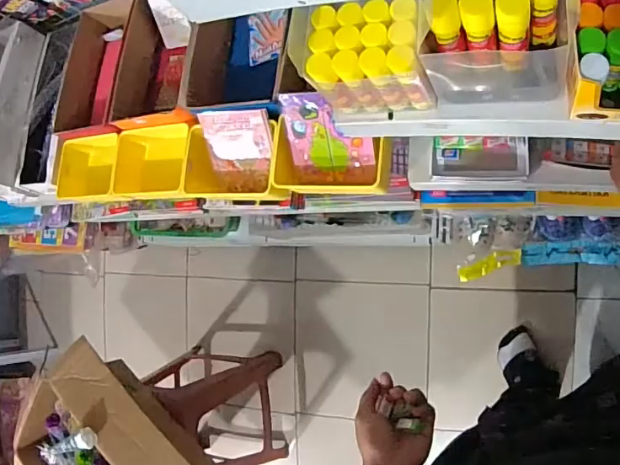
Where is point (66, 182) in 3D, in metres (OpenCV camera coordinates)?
(-0.476, -0.095, 0.921)

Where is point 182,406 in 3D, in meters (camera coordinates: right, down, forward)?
(-0.326, 0.409, 1.188)

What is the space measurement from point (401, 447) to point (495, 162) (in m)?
0.381

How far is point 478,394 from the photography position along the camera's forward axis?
1.258m

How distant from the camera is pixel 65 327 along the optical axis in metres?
1.960

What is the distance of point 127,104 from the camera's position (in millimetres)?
903

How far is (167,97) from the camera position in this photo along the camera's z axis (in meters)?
0.908

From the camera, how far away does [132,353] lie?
5.818ft

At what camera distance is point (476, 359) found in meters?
1.319

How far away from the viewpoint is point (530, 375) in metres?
1.222

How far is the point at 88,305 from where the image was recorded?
6.187 ft

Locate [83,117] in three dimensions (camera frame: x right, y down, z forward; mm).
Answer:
(-441, -213, 909)

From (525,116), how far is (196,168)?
1.850ft

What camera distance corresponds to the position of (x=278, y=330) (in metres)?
1.533

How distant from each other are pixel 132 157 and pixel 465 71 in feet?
2.248
